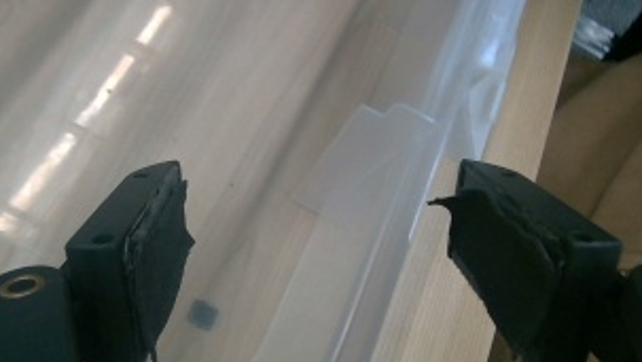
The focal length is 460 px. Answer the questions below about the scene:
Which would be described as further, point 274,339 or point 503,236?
point 274,339

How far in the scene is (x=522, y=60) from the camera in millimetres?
283

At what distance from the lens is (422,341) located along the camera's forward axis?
21.3cm

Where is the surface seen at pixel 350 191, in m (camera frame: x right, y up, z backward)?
(0.014, -0.005, -0.225)

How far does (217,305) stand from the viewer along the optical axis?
19.1 centimetres

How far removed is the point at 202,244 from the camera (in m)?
0.20

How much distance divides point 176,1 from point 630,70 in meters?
0.28

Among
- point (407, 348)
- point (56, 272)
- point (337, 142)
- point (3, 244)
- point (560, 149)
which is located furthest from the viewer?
point (560, 149)

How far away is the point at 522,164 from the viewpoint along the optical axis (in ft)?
0.86

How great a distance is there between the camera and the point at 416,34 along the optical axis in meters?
0.27

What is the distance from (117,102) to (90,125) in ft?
0.05

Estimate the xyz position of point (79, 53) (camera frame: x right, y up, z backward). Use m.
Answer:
(-0.113, 0.060, -0.210)

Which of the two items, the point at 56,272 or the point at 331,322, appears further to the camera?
the point at 331,322

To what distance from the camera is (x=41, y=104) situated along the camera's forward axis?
0.20 m

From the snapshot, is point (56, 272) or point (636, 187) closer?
point (56, 272)

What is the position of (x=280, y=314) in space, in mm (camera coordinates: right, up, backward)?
(-18, -58, -197)

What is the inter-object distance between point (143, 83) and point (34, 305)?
0.557 ft

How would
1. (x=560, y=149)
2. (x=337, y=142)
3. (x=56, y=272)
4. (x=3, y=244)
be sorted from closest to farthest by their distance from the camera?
1. (x=56, y=272)
2. (x=3, y=244)
3. (x=337, y=142)
4. (x=560, y=149)

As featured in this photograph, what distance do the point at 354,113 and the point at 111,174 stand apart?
0.12m

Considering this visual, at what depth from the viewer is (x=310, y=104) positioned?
9.21 inches

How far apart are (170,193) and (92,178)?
119 mm

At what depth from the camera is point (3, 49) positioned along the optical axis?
20.0 cm

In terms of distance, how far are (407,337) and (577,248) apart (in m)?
0.15
